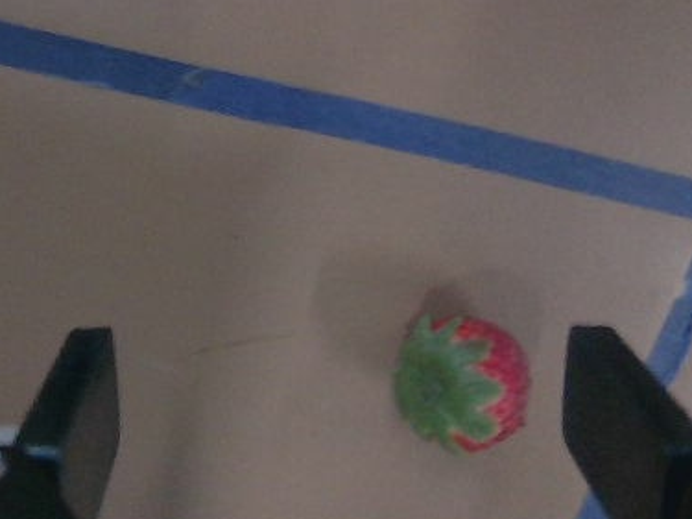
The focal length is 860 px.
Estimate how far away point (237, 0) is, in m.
0.190
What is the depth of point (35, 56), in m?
0.191
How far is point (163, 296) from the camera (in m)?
0.210
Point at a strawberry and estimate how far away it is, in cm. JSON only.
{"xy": [460, 385], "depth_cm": 19.3}
